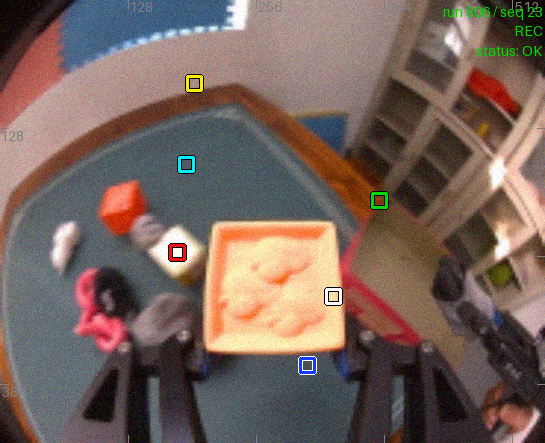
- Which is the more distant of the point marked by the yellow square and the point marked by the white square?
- The point marked by the yellow square.
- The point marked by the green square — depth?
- 37.9 centimeters.
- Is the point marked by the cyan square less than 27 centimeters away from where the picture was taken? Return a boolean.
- False
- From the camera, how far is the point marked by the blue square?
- 21.6 centimeters.
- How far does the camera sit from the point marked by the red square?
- 21.5 centimeters.
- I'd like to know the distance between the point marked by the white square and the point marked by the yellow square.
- 76.7 centimeters.
